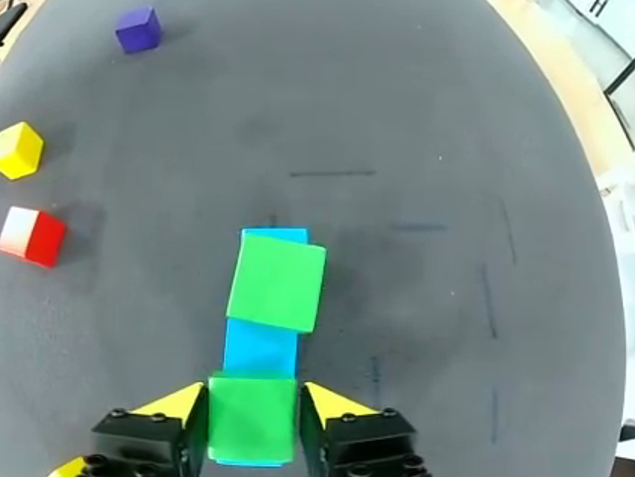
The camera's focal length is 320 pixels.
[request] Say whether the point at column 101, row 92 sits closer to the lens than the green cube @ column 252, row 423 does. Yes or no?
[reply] no
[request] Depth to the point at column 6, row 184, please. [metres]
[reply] 0.158
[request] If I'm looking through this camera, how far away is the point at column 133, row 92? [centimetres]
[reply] 19.4
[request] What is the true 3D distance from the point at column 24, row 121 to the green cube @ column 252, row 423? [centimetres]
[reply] 30.3
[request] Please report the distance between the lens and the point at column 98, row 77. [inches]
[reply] 7.8
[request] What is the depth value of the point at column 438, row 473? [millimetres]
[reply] 139
